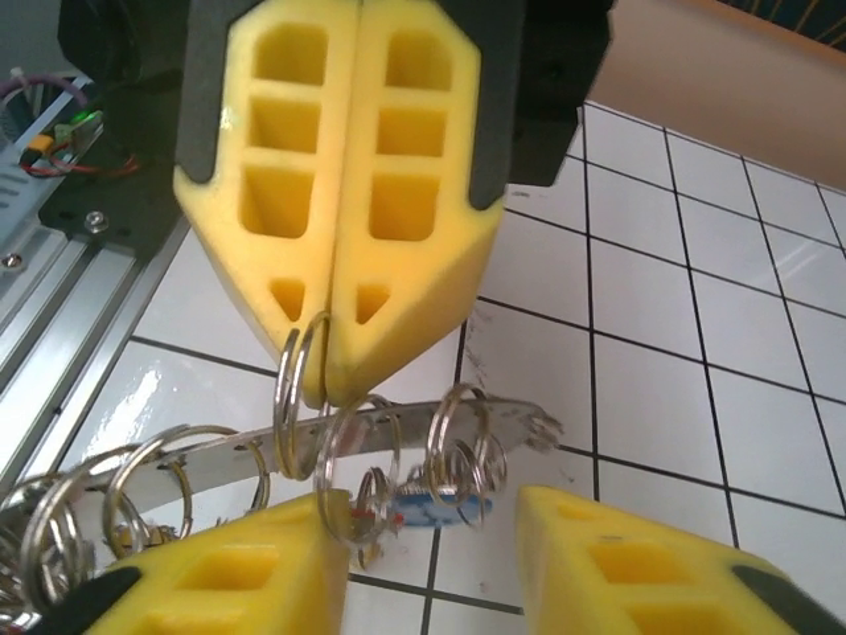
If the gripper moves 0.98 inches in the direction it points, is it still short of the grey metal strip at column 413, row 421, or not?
No
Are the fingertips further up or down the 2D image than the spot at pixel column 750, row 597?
Up
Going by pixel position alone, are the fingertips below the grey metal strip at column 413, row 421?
Yes
